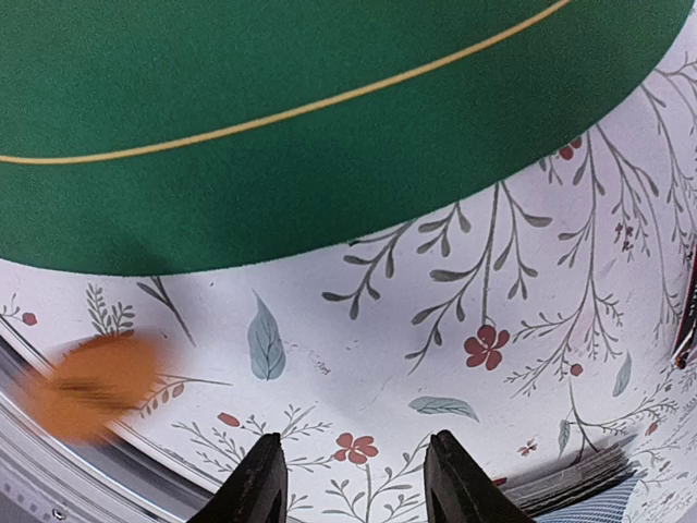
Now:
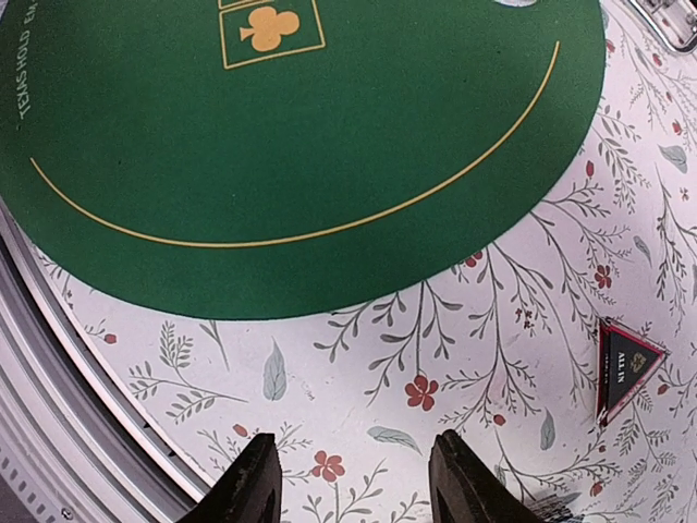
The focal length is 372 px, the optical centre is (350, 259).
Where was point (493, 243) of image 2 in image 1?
[597, 126]
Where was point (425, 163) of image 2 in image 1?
out of view
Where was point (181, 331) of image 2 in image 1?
[113, 297]
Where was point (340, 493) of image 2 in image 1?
[372, 473]
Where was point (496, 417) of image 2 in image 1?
[573, 367]
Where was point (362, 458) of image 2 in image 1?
[401, 434]
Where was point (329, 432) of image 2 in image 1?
[355, 410]
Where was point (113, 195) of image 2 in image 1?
out of view
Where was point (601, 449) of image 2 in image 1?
[667, 388]
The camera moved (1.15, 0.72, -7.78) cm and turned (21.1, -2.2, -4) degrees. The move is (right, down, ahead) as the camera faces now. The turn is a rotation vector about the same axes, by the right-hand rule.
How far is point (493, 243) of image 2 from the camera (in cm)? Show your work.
In image 1: (597, 126)
Lens distortion: too large to triangulate
Depth by eye ~ 17.7 cm
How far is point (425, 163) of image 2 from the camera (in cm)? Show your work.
In image 1: out of view, so can't triangulate
Depth by eye ~ 17.6 cm
